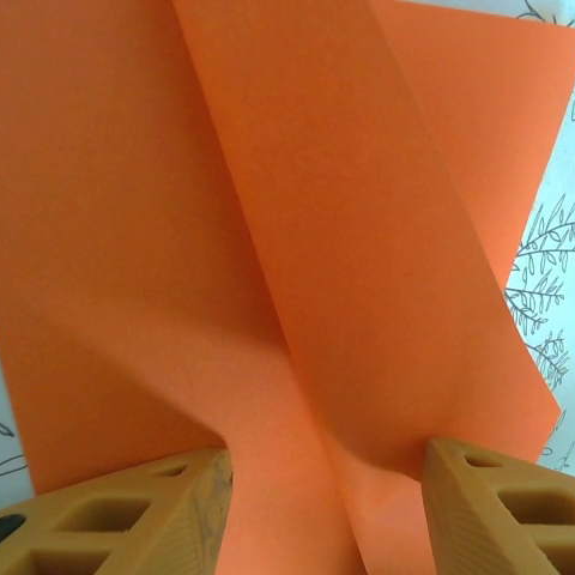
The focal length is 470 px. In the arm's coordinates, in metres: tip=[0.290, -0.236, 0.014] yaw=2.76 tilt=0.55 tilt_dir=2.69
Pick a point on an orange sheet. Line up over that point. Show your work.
Orange sheet: at (100, 180)
Where the gripper would land: (313, 452)
Offset right in the picture ≈ -0.027 m
Offset up in the picture ≈ 0.059 m
Picture right, in the arm's axes = (cos(yaw), sin(yaw)) = (cos(2.76), sin(2.76)) = (-0.928, 0.372)
Picture up, in the arm's axes = (-sin(yaw), cos(yaw)) = (-0.372, -0.928)
Move = offset right × picture right + offset up × picture up = -0.027 × (-0.928, 0.372) + 0.059 × (-0.372, -0.928) = (0.003, -0.065) m
New position = tip + move = (0.290, -0.236) + (0.003, -0.065) = (0.293, -0.301) m
Distance to move = √(0.003² + (-0.065)²) = 0.065 m
Lined up before the move (within 0.02 m)? 0.065 ≥ 0.02, so no
